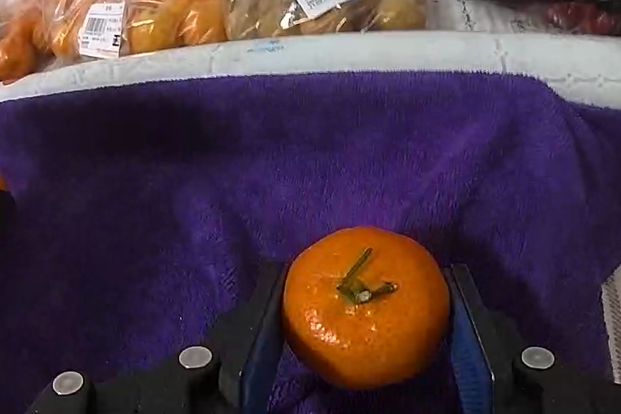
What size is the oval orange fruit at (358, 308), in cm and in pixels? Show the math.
True size ≈ 3.9 cm
Edges: (284, 319), (448, 296)
Size in pixels = √((448 - 284)² + (319 - 296)²) = 166 px
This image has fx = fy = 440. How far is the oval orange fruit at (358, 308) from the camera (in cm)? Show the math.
Depth = focal length · true size / size in pixels = 440 · 3.9 / 166 = 10.3 cm
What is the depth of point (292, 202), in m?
0.157
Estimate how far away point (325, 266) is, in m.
0.105
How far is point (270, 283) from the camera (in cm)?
10.4
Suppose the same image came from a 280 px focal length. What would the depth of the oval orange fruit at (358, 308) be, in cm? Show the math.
Depth = focal length · true size / size in pixels = 280 · 3.9 / 166 = 6.6 cm
